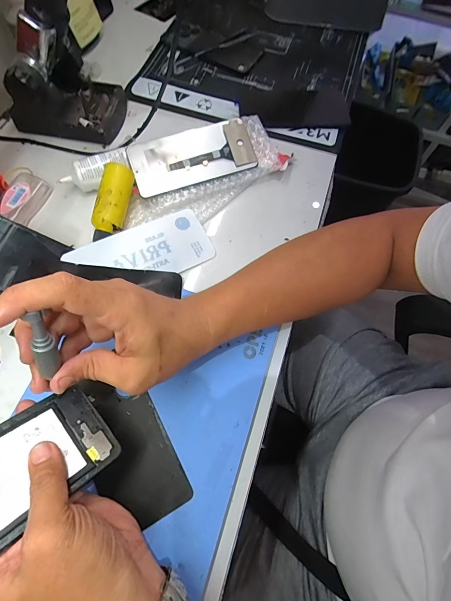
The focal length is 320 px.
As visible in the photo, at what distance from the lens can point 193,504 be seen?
0.283m

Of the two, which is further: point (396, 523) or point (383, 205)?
point (383, 205)

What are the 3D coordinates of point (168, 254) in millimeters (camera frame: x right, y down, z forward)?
(-68, -54, 376)

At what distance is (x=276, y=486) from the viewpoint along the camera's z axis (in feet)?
1.615

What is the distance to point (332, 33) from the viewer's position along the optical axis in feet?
1.969

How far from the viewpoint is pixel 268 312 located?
0.978 feet

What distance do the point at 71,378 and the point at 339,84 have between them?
0.602 meters

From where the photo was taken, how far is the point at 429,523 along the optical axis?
0.278 metres

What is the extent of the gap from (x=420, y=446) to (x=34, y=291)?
1.185 ft

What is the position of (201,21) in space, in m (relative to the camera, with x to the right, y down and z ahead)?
(-0.046, -0.527, 0.595)

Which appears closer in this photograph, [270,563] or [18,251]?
[18,251]

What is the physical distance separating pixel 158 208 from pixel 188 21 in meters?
0.451

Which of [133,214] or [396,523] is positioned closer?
[396,523]

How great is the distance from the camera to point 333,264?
0.315m

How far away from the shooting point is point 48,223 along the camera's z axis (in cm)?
39.8

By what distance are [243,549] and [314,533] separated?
95mm

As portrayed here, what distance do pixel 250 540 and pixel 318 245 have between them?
1.297ft

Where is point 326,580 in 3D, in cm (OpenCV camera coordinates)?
(12.2, 33.9, 38.5)

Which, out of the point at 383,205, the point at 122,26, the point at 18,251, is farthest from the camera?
the point at 383,205

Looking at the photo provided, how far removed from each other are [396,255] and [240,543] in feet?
1.362

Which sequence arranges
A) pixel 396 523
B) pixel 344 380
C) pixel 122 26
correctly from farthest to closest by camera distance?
pixel 122 26, pixel 344 380, pixel 396 523

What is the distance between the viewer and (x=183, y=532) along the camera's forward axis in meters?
0.275

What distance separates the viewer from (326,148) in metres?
0.467
